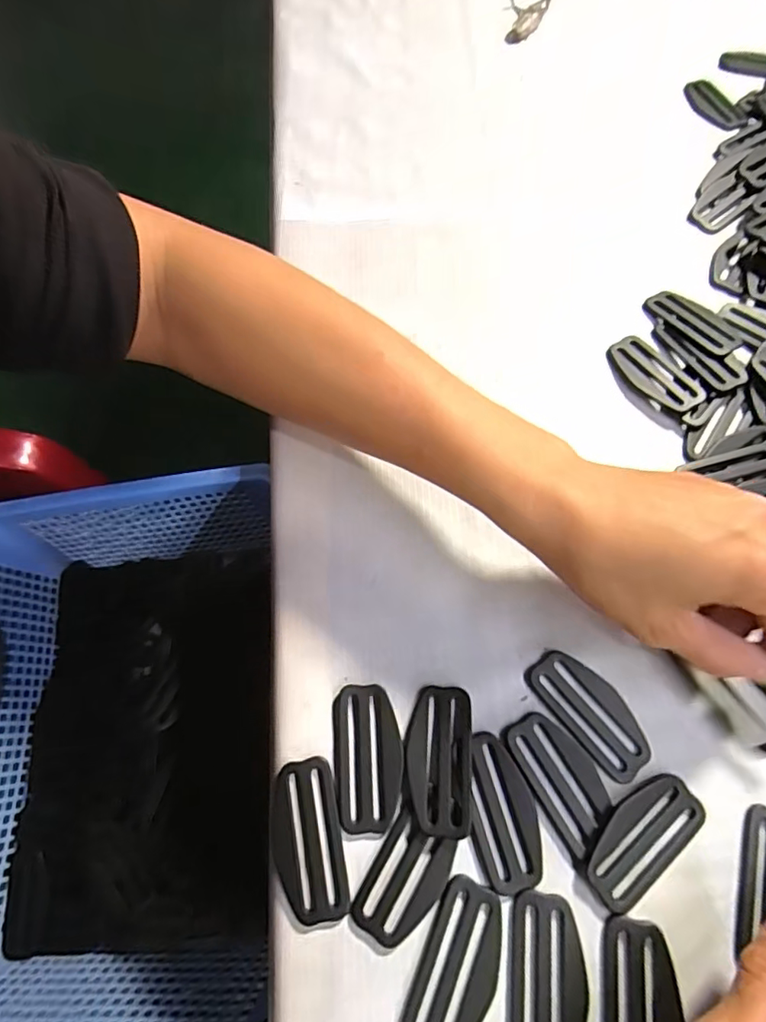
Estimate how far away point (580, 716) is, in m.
0.247
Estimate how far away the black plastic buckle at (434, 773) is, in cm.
23.9
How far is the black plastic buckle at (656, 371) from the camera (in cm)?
31.8
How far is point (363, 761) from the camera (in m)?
0.239
